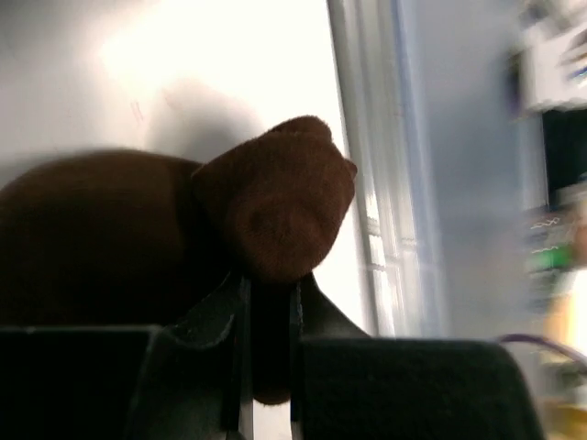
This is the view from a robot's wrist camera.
required jaw opening for the brown sock (m) = 0.046
distance from camera to the brown sock (m) = 0.104
